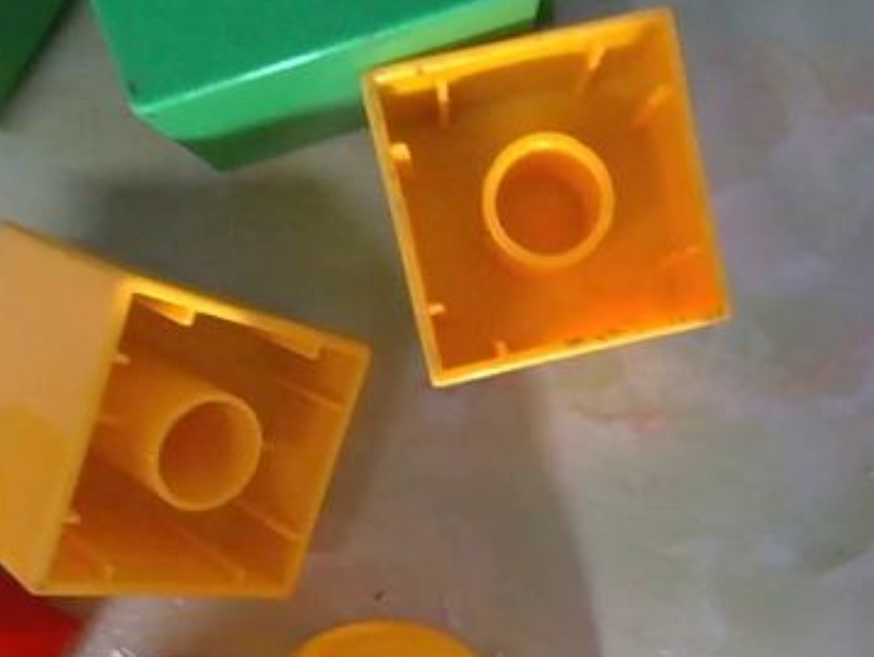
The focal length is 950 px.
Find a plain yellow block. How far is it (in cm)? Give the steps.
Location: (142, 433)
Edge pixels: (84, 592), (182, 292)
Size in pixels = √((182 − 84)² + (592 − 292)²) = 316 px
Real size ≈ 3.1 cm
Distance from the camera = focal length × real size ÷ size in pixels = 950 × 3.1 ÷ 316 = 9.3 cm
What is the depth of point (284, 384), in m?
0.109
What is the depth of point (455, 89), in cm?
9.7
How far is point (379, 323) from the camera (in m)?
0.118
